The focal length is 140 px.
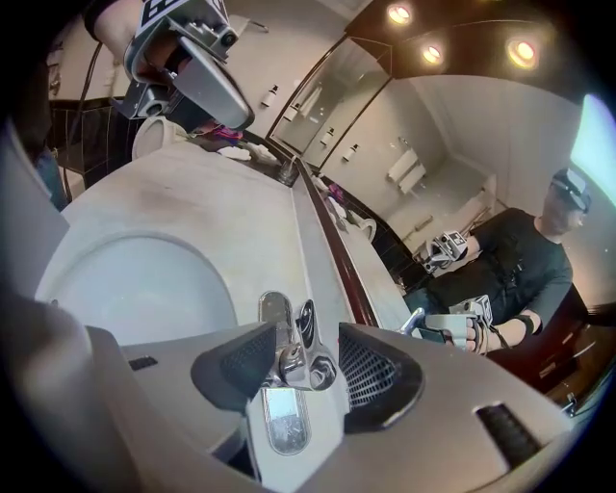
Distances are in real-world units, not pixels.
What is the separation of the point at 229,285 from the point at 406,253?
5.802 ft

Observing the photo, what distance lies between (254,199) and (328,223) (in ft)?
0.937

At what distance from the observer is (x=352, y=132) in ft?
3.298

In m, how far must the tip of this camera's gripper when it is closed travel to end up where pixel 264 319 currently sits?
0.158

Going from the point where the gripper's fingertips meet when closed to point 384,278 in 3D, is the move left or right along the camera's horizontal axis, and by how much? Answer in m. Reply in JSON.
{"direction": "right", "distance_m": 0.396}

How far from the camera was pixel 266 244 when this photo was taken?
14.35 inches

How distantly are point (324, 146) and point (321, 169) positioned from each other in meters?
0.208

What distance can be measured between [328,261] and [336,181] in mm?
1251

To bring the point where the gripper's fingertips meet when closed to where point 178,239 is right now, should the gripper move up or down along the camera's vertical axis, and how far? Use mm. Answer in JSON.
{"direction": "up", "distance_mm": 72}

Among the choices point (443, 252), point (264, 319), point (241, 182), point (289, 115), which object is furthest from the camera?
point (289, 115)

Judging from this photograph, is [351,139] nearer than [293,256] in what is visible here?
No

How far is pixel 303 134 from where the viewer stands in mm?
1030

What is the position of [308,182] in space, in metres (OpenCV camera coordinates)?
(-0.003, -0.278, 0.572)

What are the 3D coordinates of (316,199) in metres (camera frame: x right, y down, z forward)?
(0.023, -0.163, 0.463)

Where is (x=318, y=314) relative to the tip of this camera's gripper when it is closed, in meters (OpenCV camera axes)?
(0.025, 0.083, 0.181)

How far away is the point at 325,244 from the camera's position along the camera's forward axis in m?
0.341

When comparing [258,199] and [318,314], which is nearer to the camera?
[318,314]

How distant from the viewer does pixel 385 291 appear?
60.5 cm

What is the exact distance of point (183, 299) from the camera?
178 millimetres

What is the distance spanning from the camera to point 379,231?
68.06 inches

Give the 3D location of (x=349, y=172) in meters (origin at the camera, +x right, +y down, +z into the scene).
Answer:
(0.386, -0.728, 1.266)

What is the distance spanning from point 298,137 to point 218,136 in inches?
24.84

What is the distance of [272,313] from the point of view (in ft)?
0.809

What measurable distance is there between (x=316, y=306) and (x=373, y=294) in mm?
329

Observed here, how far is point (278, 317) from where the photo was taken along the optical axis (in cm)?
24.8

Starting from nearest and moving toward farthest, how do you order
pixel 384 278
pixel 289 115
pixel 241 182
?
pixel 241 182
pixel 384 278
pixel 289 115
